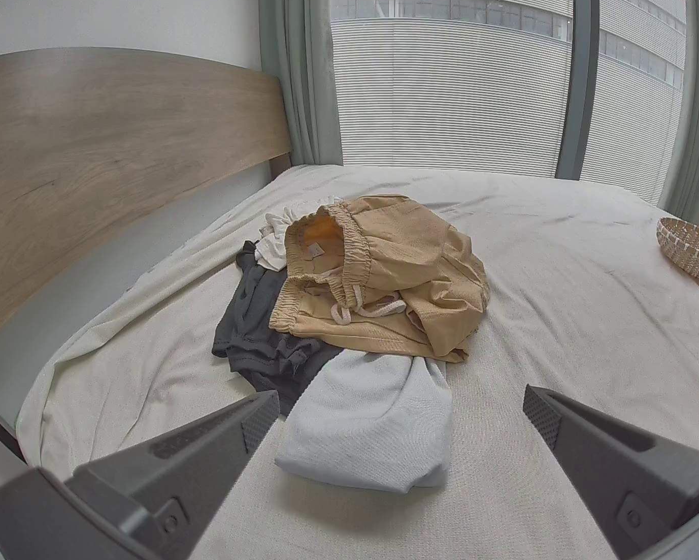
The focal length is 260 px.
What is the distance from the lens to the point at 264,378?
26.3cm

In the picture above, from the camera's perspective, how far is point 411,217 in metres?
0.364

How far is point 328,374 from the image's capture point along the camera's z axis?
244mm

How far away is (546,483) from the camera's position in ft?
0.518

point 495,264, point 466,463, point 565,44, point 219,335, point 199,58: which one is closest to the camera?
point 466,463

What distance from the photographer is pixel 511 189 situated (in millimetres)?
873

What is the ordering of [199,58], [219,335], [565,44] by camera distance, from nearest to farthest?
[219,335] → [199,58] → [565,44]

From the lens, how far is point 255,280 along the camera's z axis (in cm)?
40.2

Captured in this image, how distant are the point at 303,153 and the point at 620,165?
76.62 inches

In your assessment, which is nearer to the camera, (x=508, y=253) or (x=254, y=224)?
(x=508, y=253)

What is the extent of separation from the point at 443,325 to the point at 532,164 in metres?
1.566

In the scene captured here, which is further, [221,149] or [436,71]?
[436,71]

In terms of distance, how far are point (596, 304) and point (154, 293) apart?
0.761 meters

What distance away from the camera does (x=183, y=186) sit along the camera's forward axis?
63.7cm

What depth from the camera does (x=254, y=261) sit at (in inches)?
17.78

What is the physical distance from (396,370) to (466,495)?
13.3 cm

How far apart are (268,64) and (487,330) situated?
1468 mm

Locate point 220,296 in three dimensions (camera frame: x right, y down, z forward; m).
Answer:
(-0.217, 0.028, 0.429)

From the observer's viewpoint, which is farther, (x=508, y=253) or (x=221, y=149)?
(x=221, y=149)

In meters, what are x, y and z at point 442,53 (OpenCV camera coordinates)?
(0.445, -1.192, 1.028)

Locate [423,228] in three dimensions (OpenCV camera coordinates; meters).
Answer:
(0.101, -0.070, 0.348)

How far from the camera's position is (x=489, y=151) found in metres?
1.260

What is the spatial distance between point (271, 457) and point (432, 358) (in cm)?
19.0
